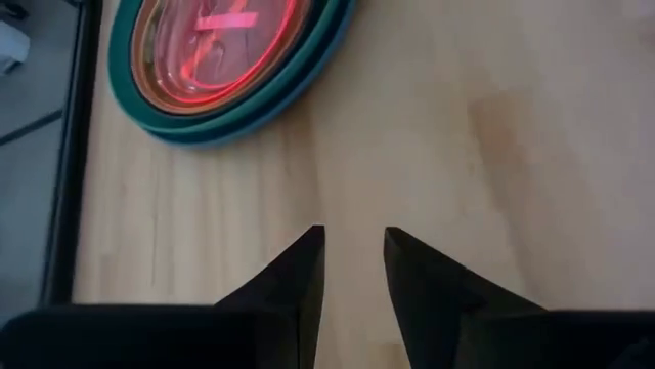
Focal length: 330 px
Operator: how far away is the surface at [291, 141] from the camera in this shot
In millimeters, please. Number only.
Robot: 261
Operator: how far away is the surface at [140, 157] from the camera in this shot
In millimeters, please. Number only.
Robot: 329
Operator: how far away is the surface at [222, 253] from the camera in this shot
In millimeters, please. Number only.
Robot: 262
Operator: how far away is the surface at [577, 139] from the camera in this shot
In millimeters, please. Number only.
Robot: 185
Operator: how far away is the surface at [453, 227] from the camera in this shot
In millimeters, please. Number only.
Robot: 200
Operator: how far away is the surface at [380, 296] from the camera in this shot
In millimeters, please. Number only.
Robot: 207
